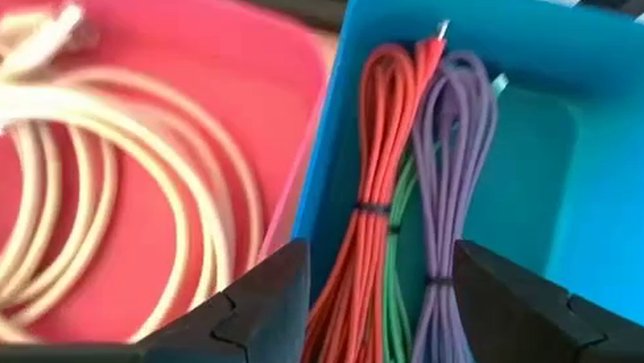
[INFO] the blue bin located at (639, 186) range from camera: 6 in
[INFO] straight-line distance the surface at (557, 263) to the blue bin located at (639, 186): 2 in
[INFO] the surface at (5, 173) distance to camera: 8 in
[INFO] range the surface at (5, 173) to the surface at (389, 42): 7 in
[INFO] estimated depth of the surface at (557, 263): 8 in
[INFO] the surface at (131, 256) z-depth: 8 in
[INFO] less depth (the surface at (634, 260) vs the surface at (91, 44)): the surface at (634, 260)
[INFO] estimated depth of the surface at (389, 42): 7 in
